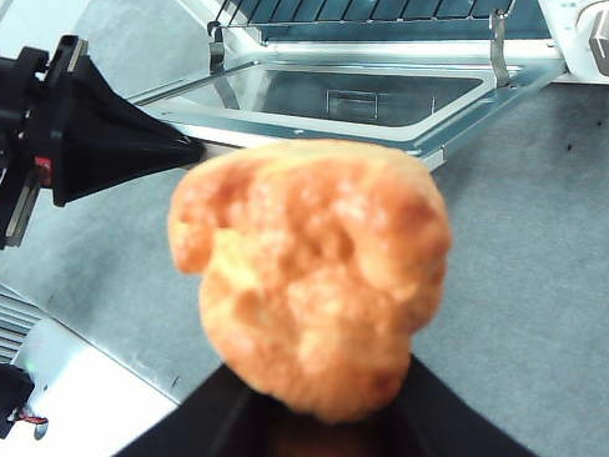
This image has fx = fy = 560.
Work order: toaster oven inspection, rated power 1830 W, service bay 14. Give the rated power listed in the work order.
The rated power listed is 1830 W.

is pixel (553,147) more distant from the lens than pixel (210,445)
yes

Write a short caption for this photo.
A golden-brown piece of bread is seen close up in front of a small oven with its door open.

Find the distance between the golden bread at (316,272) and the camera. I need it in m.
0.081 m

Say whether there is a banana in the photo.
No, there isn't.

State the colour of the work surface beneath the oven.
The work surface is grey.

